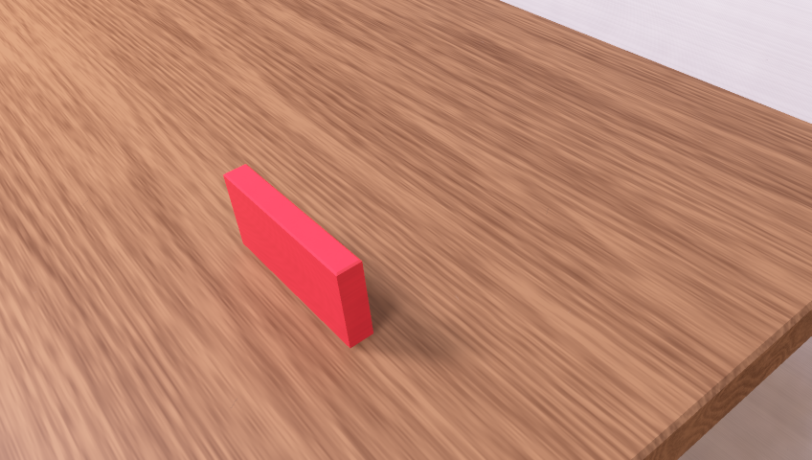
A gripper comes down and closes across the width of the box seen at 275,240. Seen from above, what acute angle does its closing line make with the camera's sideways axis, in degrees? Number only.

35

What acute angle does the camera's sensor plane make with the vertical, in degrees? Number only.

40

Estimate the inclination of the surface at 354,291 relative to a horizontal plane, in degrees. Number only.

90

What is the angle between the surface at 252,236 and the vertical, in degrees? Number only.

0

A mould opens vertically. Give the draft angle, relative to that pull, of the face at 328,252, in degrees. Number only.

90

